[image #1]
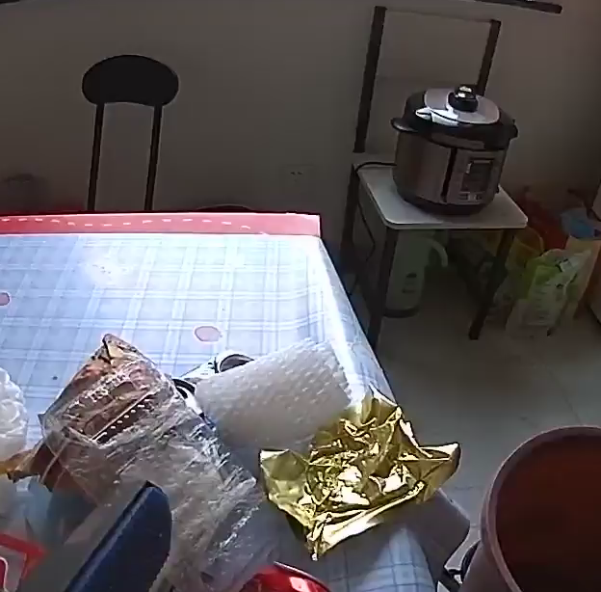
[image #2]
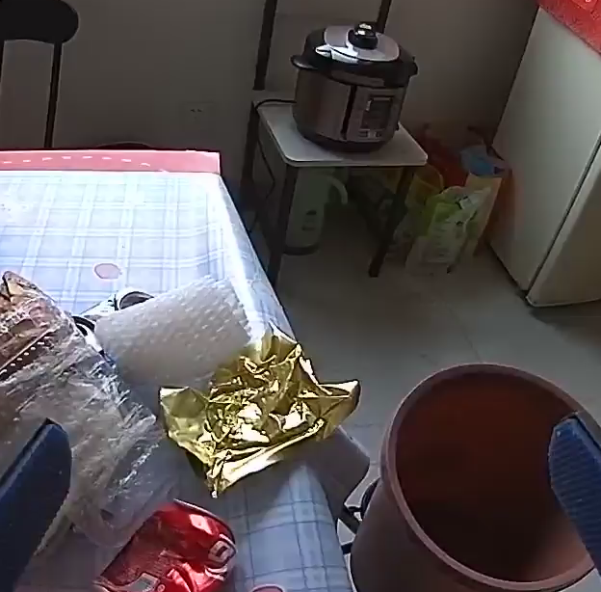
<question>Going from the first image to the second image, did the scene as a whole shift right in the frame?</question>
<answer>no</answer>
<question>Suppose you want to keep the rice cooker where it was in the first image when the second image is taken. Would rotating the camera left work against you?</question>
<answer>no</answer>
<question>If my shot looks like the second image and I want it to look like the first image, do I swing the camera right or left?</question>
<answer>left</answer>
